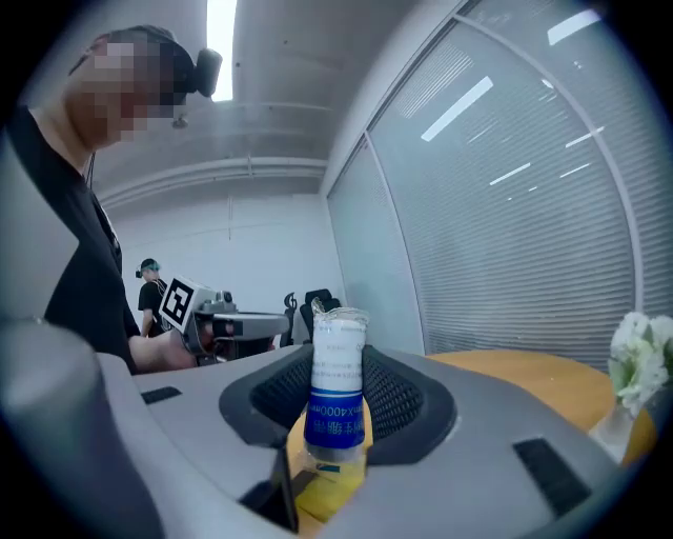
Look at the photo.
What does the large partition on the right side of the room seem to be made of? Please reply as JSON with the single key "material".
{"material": "glass"}
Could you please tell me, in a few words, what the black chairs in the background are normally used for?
Sitting on
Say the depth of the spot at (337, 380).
0.08 m
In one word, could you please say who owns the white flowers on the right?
Unknown
